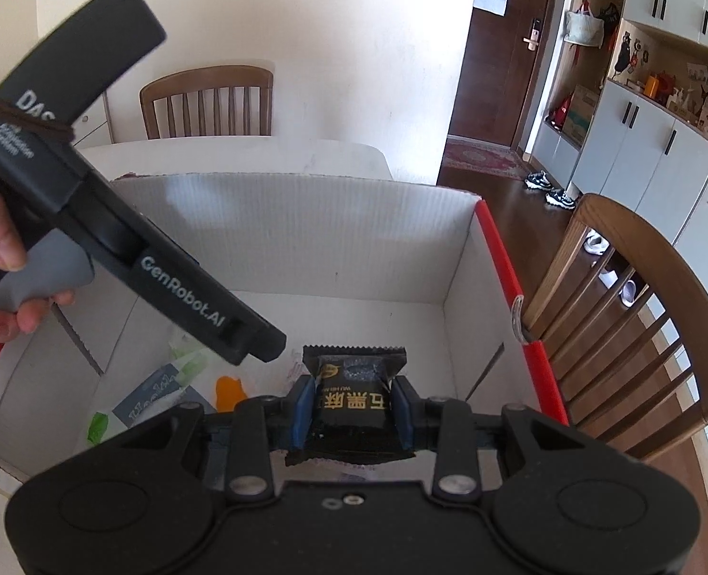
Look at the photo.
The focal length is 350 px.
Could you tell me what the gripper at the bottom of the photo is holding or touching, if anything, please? It has a small black packet with gold writing between its jaws.
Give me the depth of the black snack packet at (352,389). about 13.4 centimetres
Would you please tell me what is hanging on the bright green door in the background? The door in the background is actually dark brown, not bright green, and a piece of white paper is on it.
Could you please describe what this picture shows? A black gripper reaches into an open white cardboard box with red edging that contains some small packets, in a home with wooden chairs, a white table and white cabinets, while a hand holds another black device at the left.
